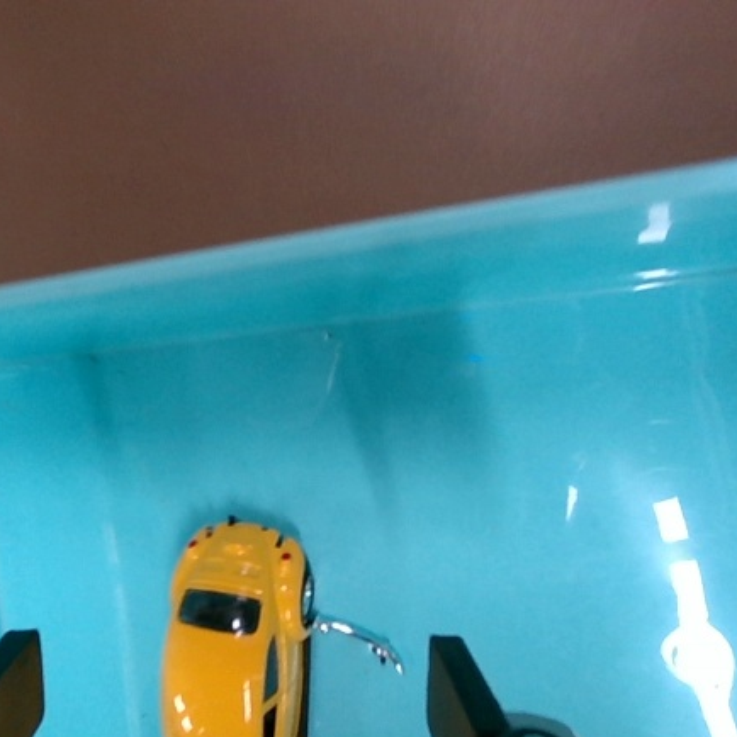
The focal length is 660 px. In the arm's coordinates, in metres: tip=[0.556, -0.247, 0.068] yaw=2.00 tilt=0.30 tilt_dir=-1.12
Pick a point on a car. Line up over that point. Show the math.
Car: at (238, 666)
Spot straight below the gripper: (299, 572)
Gap right in the picture ≈ -0.014 m
Gap up in the picture ≈ -0.026 m
Picture right, in the arm's axes = (cos(yaw), sin(yaw)) = (cos(2.00), sin(2.00)) = (-0.416, 0.909)
Picture up, in the arm's axes = (-sin(yaw), cos(yaw)) = (-0.909, -0.416)
Move = gap right × picture right + gap up × picture up = -0.014 × (-0.416, 0.909) + (-0.026) × (-0.909, -0.416) = (0.029, -0.002) m
Goal = tip + move = (0.556, -0.247) + (0.029, -0.002) = (0.585, -0.249) m
Distance to move = √(0.029² + (-0.002)²) = 0.029 m
Lined up already (within 0.02 m)? 0.029 ≥ 0.02, so no
